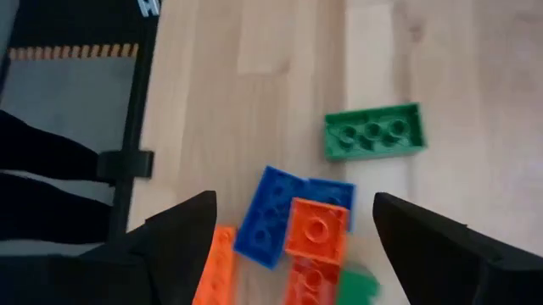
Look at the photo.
Operator: gripper right or left of the small orange studded plastic brick at 317,227?
a. right b. left
Robot: b. left
Operator: Would the green block at 377,132 have to shift to the right or to the left to be centred horizontally in the shot?
a. right b. left
Robot: b. left
Operator: Please say whether the blue block at 259,242 appears left or right of the green block at 377,132 in the photo.
a. left b. right
Robot: a. left
Operator: The orange block at 314,276 left or right of gripper?
a. right b. left
Robot: a. right
